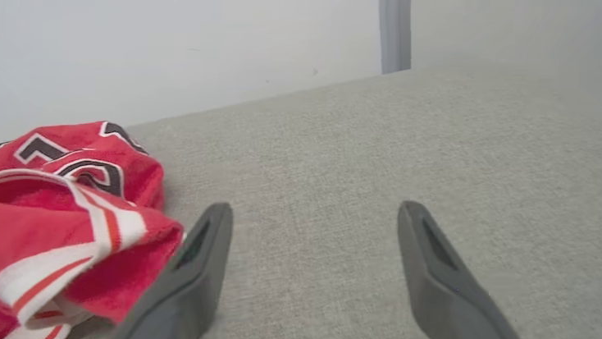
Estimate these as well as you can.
Query: In this image, which is closer: the point at (105, 168) or the jersey @ (2, 235)?
Result: The jersey @ (2, 235)
Query: How far is the point at (367, 324) from where the picture was taken?
Result: 0.195 meters
Query: Camera distance of the point at (549, 147)?
Result: 0.288 meters
Query: what is distance between the point at (105, 168) and the jersey @ (2, 235)
Result: 0.065 meters
Query: Determine whether the point at (481, 167) is positioned at a distance of less than 0.52 meters from the camera.
Result: Yep
Query: Give me the range from the camera to the point at (359, 304).
Result: 0.203 meters
Query: what is distance of the point at (3, 203) to the camera
Result: 0.184 meters
Query: Can you tell how far the point at (171, 315) is from the camera?
Result: 0.080 meters
